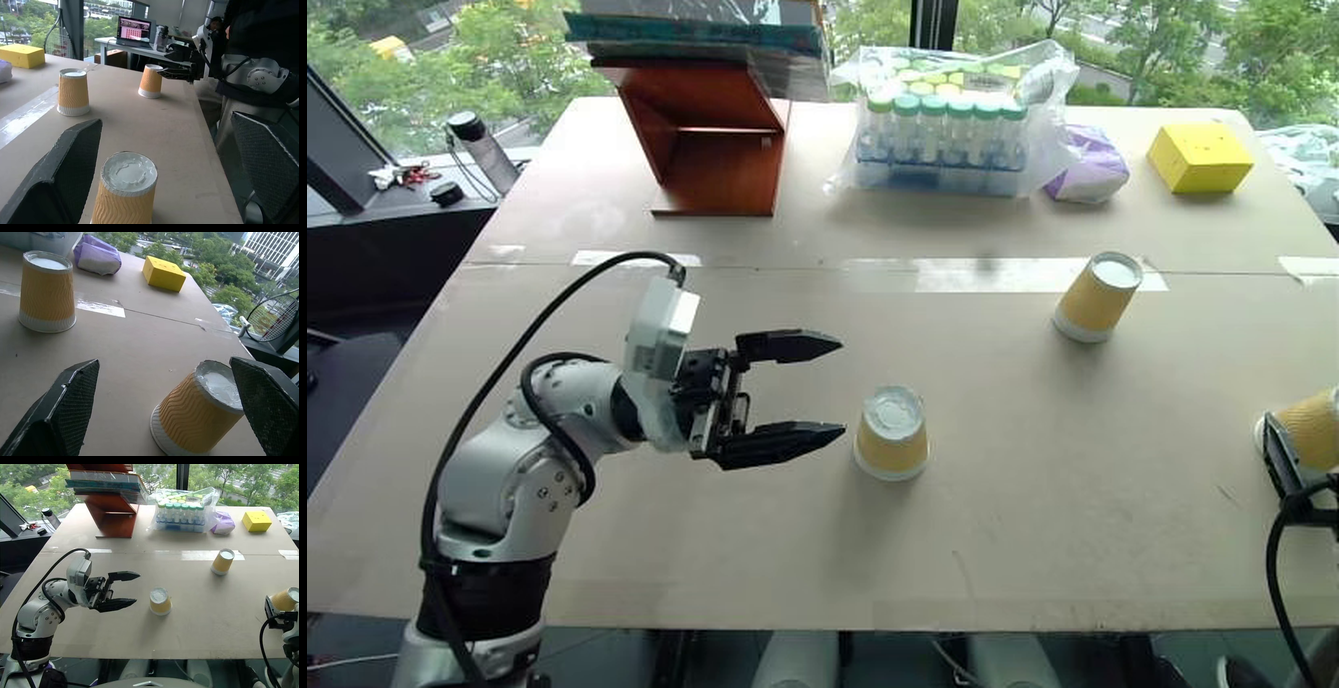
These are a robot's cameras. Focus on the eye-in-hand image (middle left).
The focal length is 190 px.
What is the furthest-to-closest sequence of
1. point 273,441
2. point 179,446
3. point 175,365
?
point 175,365 > point 179,446 > point 273,441

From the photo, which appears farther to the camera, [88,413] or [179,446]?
[179,446]

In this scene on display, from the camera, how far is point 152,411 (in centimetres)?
20.7

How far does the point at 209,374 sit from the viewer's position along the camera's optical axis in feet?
0.54

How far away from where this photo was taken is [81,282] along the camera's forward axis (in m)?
0.39

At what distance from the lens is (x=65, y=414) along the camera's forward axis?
0.07 meters

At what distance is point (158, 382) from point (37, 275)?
0.638ft

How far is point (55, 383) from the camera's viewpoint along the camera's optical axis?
0.07m

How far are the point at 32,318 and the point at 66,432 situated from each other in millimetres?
221

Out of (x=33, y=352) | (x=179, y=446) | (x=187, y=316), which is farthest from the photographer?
(x=187, y=316)

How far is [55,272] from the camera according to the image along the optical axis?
8.40 inches

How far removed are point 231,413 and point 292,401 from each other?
0.09 m

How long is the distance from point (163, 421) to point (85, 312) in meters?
0.22

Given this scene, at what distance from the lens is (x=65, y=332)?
0.852 feet

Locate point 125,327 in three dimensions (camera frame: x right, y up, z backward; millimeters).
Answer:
(-37, 30, -314)

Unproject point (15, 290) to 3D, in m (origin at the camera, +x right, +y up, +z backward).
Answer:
(-0.217, 0.090, -0.299)

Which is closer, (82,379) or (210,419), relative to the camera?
(82,379)

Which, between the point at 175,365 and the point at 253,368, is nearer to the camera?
the point at 253,368

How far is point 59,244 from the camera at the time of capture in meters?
0.40

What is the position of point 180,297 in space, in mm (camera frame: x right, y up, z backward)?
(89, 129, -501)

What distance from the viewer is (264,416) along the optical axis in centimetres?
7.2

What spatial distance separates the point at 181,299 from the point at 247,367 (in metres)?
0.43

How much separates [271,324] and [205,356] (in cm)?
112.7
